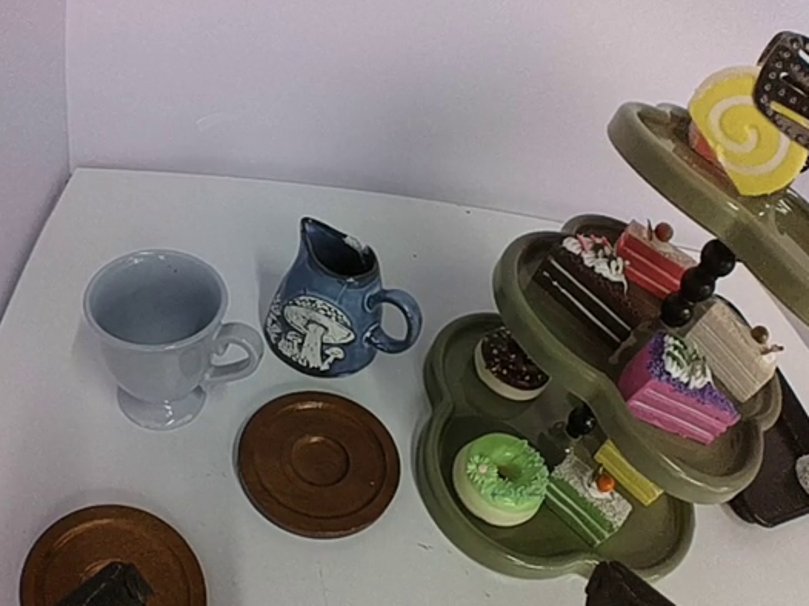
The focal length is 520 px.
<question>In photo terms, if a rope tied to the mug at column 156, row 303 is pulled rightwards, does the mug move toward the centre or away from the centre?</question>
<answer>Toward the centre.</answer>
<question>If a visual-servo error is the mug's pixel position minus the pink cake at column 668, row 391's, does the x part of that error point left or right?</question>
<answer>Left.</answer>
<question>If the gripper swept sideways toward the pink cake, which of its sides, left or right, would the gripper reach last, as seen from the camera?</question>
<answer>Right.</answer>
